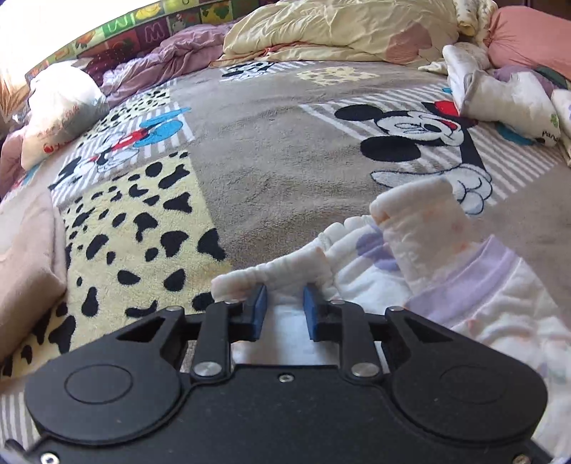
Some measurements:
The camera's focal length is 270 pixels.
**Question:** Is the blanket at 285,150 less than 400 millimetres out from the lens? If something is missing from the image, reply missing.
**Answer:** Yes

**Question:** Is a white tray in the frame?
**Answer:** No

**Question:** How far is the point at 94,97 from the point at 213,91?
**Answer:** 450 millimetres

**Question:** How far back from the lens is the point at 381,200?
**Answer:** 144 millimetres

